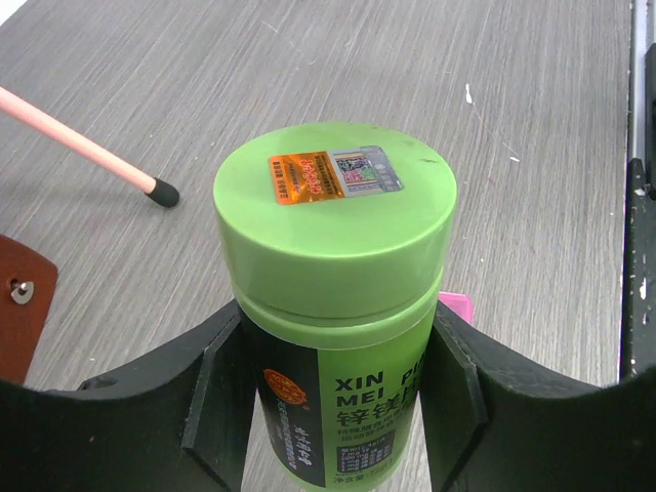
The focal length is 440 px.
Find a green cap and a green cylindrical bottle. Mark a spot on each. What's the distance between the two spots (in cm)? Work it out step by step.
Green cap: pixel (336, 258), depth ≈ 7.4 cm
Green cylindrical bottle: pixel (336, 190), depth ≈ 8.8 cm
Difference across the image ≈ 1.3 cm
Depth difference = 8.8 − 7.4 = 1.4 cm
Distance = √(difference across the image² + depth difference²) = √(1.3² + 1.4²) = 1.9 cm
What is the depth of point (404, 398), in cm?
11.4
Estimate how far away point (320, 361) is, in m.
0.09
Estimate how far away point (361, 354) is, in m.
0.09
